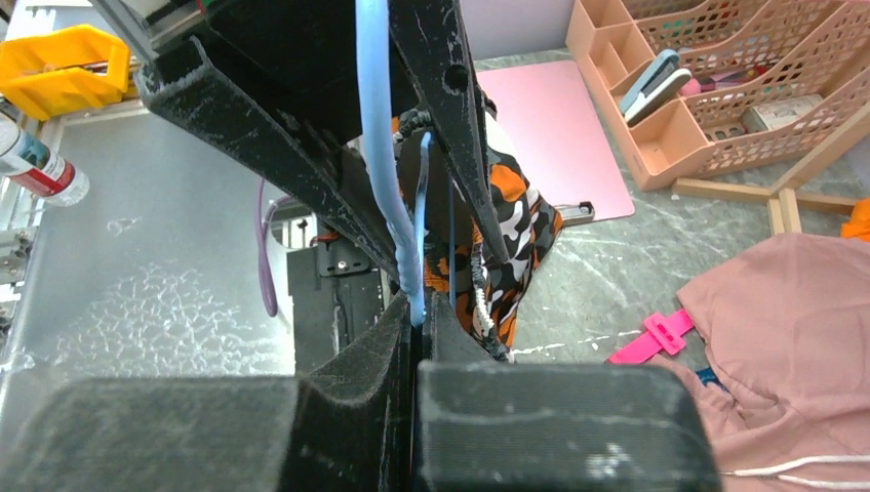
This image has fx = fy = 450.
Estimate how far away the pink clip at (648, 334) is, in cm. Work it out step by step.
Real size ≈ 4.3 cm
Edges: (645, 320), (654, 355)
Size in pixels = √((654 − 645)² + (355 − 320)²) = 36 px
Distance from the camera = focal length × real size / size in pixels = 450 × 4.3 / 36 = 53.8 cm
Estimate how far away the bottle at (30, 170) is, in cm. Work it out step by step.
Real size ≈ 6.0 cm
Edges: (20, 184), (47, 148)
Size in pixels = √((47 − 20)² + (184 − 148)²) = 45 px
Distance from the camera = focal length × real size / size in pixels = 450 × 6.0 / 45 = 60.0 cm
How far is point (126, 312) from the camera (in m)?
0.595
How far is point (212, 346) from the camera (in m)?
0.570
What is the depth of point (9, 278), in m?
0.625
